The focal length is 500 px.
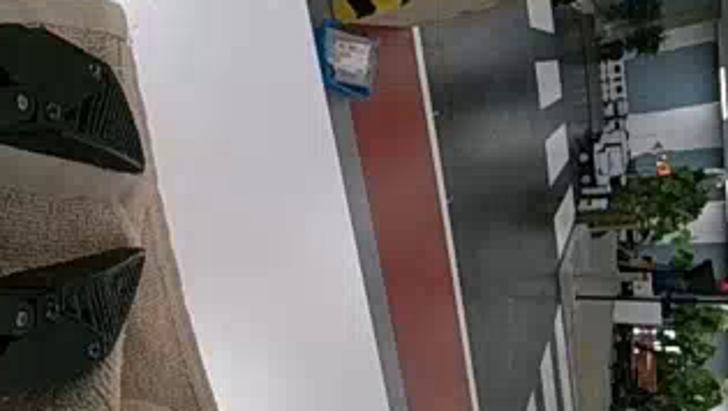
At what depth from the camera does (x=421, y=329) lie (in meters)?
2.584

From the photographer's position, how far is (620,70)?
12547mm

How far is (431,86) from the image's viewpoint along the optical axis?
2984mm

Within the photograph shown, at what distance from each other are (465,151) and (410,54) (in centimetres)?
95.6

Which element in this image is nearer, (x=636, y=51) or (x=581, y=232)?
(x=581, y=232)

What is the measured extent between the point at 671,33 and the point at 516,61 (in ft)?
30.230

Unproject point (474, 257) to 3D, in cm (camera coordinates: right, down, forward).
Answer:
(74.2, 35.4, 348.8)

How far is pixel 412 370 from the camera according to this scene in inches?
96.56

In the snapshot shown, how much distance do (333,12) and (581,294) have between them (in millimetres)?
5716

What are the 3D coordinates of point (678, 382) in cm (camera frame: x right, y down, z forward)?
(559.1, 317.4, 945.7)

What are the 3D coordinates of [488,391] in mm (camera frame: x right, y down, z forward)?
(850, 1285, 3529)

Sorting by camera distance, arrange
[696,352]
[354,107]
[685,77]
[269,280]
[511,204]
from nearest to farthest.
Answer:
1. [269,280]
2. [354,107]
3. [511,204]
4. [696,352]
5. [685,77]

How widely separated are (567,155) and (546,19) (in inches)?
78.40

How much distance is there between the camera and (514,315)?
4.267 metres

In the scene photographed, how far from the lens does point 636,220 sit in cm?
778.4

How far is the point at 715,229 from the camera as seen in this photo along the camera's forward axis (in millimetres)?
11072

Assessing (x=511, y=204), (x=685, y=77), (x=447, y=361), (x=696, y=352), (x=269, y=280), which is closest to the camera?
(x=269, y=280)

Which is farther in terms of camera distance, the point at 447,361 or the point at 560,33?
the point at 560,33

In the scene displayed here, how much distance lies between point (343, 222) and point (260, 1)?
0.531ft

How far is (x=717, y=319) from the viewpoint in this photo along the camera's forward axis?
993.6cm

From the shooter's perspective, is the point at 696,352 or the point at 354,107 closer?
the point at 354,107

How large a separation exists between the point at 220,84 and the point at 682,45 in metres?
14.314

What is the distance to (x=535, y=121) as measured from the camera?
5.668 metres
